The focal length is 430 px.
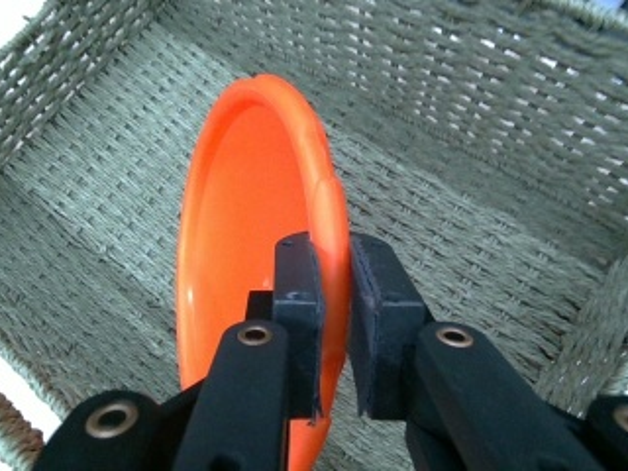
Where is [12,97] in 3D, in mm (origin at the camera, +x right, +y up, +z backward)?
(-207, 95, -279)

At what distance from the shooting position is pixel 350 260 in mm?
93

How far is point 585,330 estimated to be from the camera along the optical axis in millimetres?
222

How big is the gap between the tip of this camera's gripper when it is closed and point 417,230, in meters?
0.17

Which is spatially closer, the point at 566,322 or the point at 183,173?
the point at 566,322

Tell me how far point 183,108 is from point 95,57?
8.3 cm

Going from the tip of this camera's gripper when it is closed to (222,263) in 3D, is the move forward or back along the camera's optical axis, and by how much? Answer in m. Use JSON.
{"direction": "forward", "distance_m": 0.103}

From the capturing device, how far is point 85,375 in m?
0.23

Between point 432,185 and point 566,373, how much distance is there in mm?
127

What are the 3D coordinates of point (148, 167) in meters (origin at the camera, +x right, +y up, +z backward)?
(-0.119, 0.049, -0.298)

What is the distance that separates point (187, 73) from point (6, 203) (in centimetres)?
16.5

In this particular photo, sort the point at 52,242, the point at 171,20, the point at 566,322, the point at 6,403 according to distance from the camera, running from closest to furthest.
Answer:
the point at 6,403 < the point at 566,322 < the point at 52,242 < the point at 171,20

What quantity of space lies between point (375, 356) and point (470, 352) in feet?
0.05

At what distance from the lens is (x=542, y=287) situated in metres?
0.25

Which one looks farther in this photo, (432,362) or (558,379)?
(558,379)

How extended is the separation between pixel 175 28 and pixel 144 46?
2.9cm

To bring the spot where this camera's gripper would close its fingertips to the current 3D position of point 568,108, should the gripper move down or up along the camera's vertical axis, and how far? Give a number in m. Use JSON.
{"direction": "up", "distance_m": 0.067}

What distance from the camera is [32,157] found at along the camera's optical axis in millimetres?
307

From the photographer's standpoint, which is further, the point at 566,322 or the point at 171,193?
the point at 171,193

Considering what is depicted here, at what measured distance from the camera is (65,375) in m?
0.21

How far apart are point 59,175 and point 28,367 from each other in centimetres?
16.3

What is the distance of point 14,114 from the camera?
288 millimetres

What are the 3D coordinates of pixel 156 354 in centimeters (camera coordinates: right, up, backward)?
(-9.7, -7.3, -25.4)

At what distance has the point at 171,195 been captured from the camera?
289 millimetres

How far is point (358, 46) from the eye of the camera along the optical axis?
26.2cm

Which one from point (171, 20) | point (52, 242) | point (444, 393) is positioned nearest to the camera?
point (444, 393)

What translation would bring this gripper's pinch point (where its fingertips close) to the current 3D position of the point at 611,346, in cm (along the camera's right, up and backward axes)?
(12.6, -4.1, -7.8)
